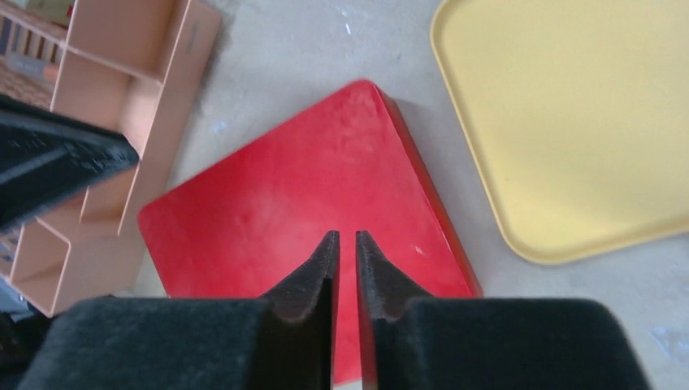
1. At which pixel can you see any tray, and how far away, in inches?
x=569, y=122, 10.3 inches
